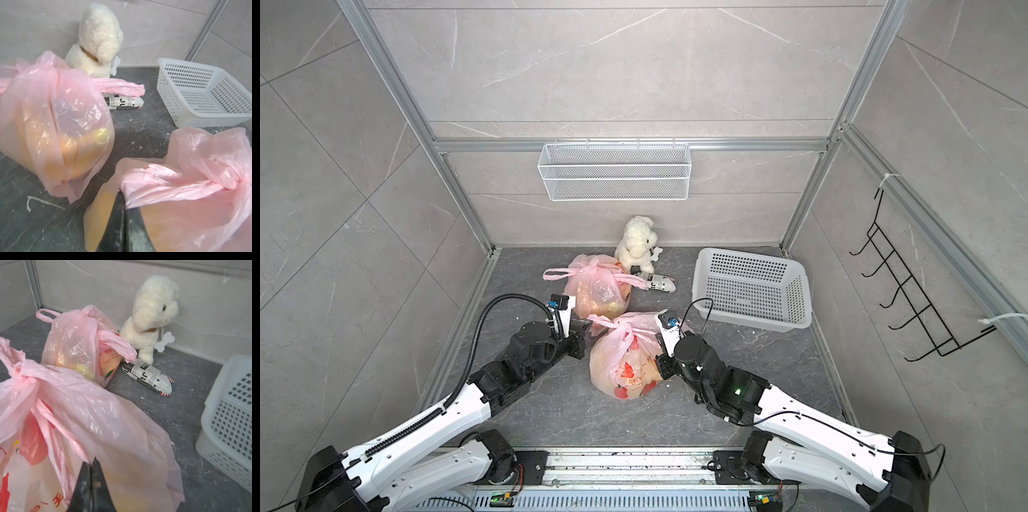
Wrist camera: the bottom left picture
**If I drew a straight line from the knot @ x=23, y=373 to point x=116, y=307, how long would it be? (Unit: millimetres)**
Measured in 3D, the distance from the knot @ x=23, y=373 to point x=116, y=307 is 551 millimetres.

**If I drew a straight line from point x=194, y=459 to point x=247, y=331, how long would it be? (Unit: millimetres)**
Measured in 3D, the distance from point x=194, y=459 to point x=247, y=331 is 395 millimetres.

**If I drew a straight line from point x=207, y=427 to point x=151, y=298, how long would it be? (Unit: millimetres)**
Measured in 3D, the distance from point x=207, y=427 to point x=151, y=298 is 267 millimetres.

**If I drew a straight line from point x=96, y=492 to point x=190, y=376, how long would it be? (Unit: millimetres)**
Measured in 3D, the distance from point x=96, y=492 to point x=190, y=376 is 479 millimetres.

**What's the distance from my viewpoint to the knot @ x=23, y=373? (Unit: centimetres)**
The depth of the knot @ x=23, y=373 is 11.8 centimetres.

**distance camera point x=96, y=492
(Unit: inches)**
The depth of point x=96, y=492 is 2.5 inches.

